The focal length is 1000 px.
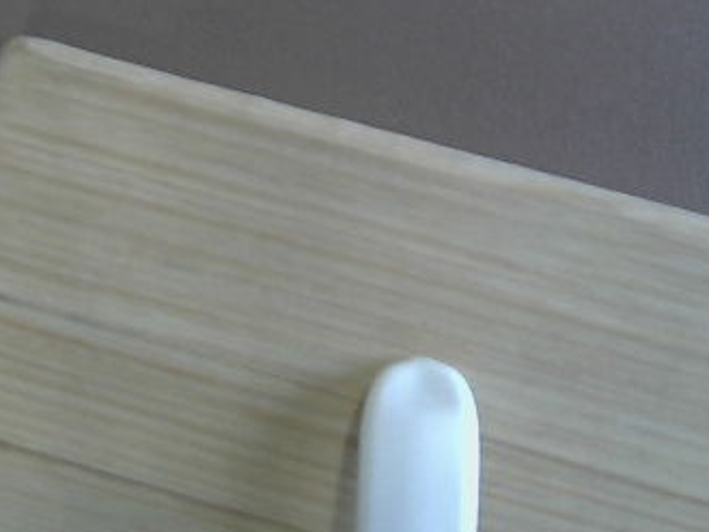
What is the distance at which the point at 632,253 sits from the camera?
0.505ft

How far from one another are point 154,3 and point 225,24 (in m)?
0.013

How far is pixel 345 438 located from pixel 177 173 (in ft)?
0.161

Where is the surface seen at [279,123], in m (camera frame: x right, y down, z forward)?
(-0.012, -0.022, 0.153)

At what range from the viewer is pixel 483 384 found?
0.516 ft

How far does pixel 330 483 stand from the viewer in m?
0.160

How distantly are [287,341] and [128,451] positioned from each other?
0.031m

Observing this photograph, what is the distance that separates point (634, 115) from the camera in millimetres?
168

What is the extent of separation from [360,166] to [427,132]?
2.1 centimetres

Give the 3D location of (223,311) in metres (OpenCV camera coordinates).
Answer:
(-0.021, 0.007, 0.157)

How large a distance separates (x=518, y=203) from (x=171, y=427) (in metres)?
0.065

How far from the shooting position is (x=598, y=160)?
169 mm

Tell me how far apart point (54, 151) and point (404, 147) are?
5.5 centimetres

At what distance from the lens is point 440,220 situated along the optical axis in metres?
0.154

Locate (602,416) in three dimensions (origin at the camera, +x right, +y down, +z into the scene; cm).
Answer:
(3.8, 2.3, 15.7)

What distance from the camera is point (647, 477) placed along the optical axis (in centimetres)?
15.8

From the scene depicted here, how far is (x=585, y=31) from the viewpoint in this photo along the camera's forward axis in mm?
166

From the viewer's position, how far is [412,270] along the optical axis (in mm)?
155
